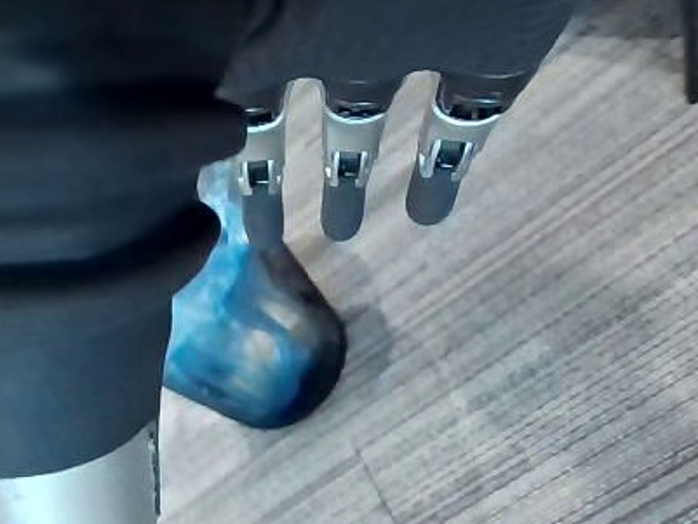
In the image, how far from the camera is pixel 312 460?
44.5cm

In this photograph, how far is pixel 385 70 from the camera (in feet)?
0.245

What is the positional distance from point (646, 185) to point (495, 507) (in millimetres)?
282

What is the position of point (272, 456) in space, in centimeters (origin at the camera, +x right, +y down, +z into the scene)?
(-6.9, 18.0, 46.4)

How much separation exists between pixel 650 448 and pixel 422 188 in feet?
0.941

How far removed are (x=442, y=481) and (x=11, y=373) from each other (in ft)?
1.292

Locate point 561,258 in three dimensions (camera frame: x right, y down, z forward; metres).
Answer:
(0.170, 0.000, 0.465)

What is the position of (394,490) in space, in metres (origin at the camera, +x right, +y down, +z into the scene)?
(0.036, 0.178, 0.402)

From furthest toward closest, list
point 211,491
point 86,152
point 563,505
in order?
point 211,491 → point 563,505 → point 86,152

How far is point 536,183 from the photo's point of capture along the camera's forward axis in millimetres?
518

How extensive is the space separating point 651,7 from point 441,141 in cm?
55.6

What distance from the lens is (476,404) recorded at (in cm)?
41.7

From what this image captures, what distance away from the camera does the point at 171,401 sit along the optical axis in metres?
0.559

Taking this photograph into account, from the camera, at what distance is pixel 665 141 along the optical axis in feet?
1.593

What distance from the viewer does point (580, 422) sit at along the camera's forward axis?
1.252ft

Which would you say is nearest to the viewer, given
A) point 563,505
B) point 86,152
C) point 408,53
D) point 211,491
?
point 86,152

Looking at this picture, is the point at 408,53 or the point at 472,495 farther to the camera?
the point at 472,495

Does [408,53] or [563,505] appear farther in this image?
[563,505]

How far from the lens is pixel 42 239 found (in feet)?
0.141

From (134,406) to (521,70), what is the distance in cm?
7.2

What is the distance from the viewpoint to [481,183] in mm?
548

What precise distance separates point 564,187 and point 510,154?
7.1cm
